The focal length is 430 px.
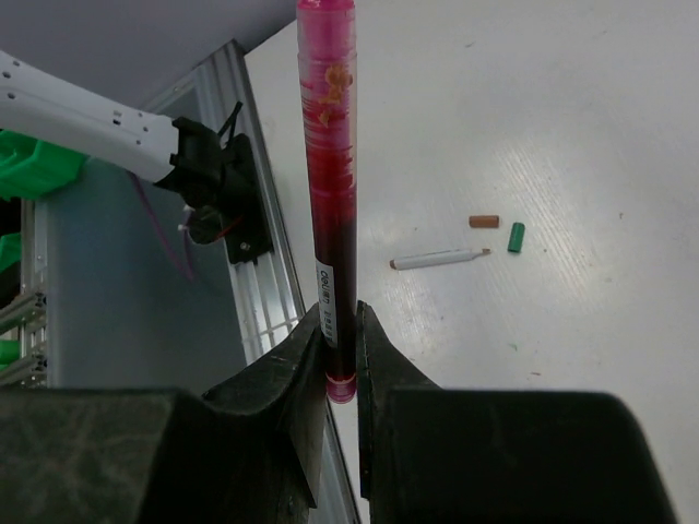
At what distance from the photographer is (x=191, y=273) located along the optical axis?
644 millimetres

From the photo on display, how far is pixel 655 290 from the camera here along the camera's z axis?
0.39 metres

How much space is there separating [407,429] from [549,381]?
427mm

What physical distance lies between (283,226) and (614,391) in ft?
1.40

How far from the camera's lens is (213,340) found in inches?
23.45

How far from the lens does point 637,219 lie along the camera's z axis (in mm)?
407

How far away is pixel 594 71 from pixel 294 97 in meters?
0.40

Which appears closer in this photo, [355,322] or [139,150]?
[355,322]

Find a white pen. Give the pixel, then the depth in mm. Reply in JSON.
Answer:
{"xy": [437, 259], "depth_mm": 481}

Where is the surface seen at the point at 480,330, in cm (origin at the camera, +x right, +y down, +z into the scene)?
(12.7, 7.3, 44.7)

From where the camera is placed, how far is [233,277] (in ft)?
1.99

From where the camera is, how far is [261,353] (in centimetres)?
55.2

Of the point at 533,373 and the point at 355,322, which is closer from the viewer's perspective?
the point at 355,322

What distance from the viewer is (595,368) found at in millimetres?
394

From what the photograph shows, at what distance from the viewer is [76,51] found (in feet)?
2.19

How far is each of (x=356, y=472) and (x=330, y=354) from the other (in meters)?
0.40

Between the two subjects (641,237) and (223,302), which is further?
(223,302)

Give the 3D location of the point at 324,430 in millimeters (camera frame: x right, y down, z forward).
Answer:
(-38, 197, 494)
